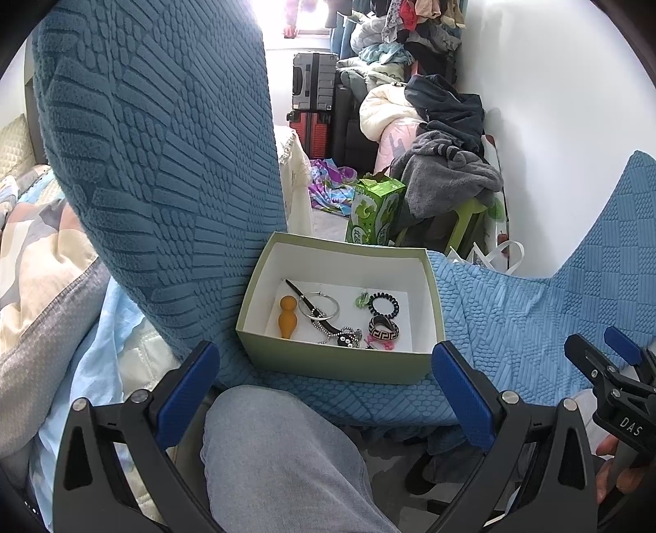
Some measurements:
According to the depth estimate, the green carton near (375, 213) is 85.9 cm from the camera.
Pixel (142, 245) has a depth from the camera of 13.7 cm.
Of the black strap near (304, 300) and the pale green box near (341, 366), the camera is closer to the pale green box.
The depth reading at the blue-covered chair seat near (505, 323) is 40.9 cm.
